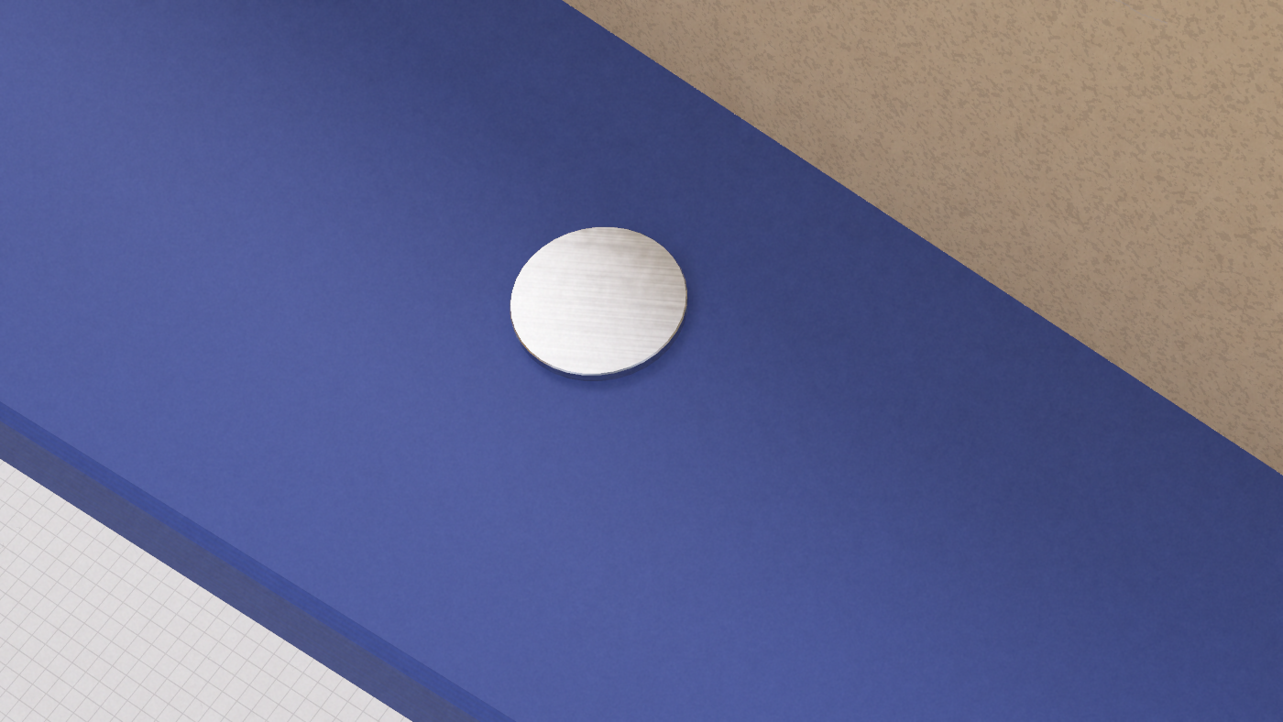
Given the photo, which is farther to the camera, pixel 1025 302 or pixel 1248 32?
pixel 1025 302

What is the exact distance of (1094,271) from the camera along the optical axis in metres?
0.222

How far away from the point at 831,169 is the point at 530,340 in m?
0.052

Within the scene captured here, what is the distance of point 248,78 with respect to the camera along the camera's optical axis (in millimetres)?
276

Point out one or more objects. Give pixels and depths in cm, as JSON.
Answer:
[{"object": "coin", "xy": [598, 303], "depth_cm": 24.4}]

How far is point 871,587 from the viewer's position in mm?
219

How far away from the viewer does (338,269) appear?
25.4cm

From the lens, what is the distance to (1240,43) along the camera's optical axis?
0.574ft

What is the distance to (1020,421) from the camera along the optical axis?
0.230m

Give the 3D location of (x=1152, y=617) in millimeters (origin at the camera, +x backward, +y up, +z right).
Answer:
(-214, -32, 64)

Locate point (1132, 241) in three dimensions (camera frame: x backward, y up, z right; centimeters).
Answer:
(-21.1, 1.5, 6.1)

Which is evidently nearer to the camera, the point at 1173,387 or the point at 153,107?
the point at 1173,387

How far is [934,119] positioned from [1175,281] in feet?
0.125

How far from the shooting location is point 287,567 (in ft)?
0.750

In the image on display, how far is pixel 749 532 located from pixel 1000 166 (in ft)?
0.191

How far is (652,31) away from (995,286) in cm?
6.7

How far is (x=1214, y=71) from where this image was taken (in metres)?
0.180

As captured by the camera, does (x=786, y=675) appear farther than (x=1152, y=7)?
Yes
